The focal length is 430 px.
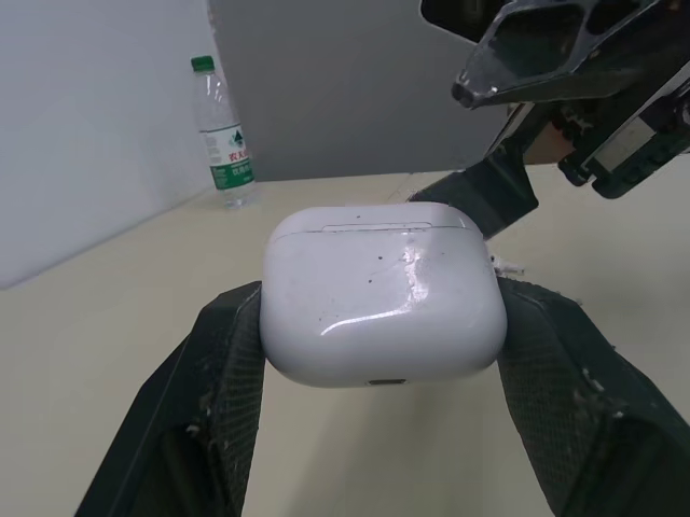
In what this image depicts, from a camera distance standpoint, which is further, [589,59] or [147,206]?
[147,206]

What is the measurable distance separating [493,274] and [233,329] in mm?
56

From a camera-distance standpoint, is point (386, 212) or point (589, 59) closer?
point (589, 59)

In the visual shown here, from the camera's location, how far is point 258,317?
0.09 m

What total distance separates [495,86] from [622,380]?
54 mm

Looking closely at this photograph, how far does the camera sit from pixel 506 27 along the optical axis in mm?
77

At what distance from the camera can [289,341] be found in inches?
3.24

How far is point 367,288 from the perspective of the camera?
0.284 feet

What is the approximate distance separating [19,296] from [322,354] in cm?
56.1

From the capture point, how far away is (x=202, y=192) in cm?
80.4

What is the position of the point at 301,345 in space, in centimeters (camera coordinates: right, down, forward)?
(-0.9, 1.6, 8.2)

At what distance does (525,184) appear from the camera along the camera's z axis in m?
0.14

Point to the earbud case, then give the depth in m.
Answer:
(383, 291), 0.086 m

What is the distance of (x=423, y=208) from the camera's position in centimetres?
10.1

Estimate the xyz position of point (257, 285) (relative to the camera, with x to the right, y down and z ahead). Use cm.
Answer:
(-2.0, 0.6, 9.6)

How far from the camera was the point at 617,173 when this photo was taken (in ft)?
0.41

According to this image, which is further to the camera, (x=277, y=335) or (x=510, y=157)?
(x=510, y=157)
